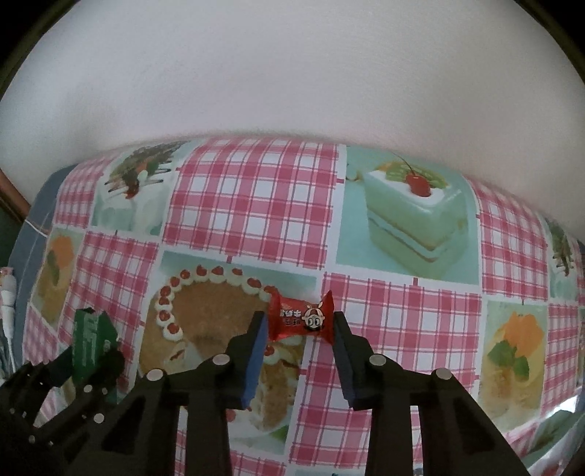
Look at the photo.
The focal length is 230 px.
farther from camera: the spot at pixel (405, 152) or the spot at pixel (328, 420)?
The spot at pixel (405, 152)
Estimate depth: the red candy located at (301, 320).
~11.5 cm
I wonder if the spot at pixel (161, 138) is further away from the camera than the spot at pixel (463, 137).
Yes
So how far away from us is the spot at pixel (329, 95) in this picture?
~13.5 cm
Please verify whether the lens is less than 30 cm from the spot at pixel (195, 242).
Yes
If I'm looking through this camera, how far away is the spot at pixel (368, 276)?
~12.5 cm
